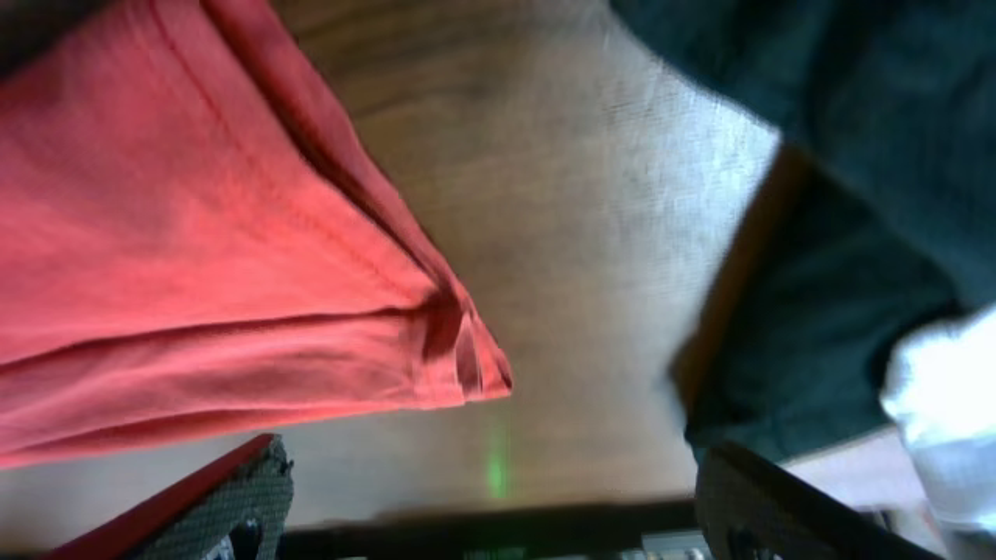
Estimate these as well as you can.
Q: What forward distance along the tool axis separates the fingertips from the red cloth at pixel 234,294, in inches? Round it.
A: 2 inches
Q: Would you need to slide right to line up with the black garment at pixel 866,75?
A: yes
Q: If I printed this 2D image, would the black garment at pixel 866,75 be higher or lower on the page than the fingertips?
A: higher
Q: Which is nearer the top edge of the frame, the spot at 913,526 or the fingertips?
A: the fingertips
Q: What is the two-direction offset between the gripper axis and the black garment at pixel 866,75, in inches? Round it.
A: right: 2 inches, up: 3 inches
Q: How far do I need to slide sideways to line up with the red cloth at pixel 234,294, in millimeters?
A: left: 71 millimeters
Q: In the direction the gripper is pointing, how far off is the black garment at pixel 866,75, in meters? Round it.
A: 0.02 meters
